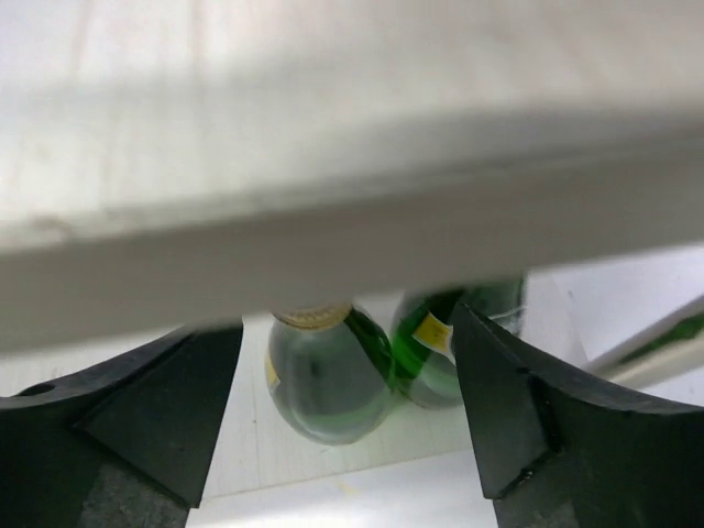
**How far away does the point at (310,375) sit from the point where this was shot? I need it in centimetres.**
18.2 cm

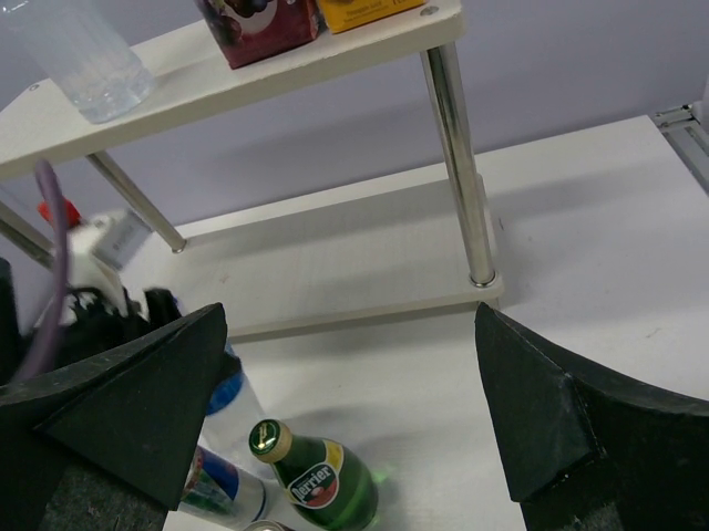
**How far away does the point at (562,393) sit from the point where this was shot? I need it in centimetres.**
8.2 cm

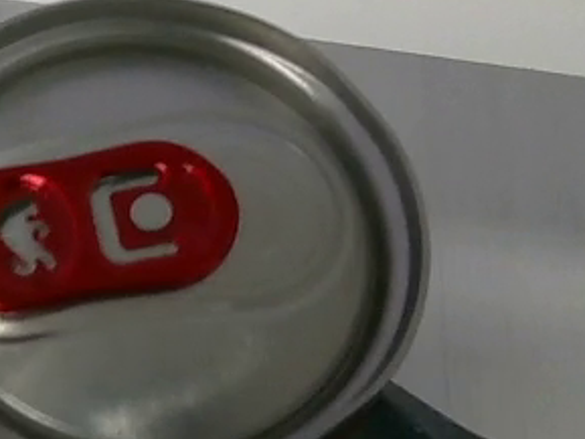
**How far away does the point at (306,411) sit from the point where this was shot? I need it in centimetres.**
10.7 cm

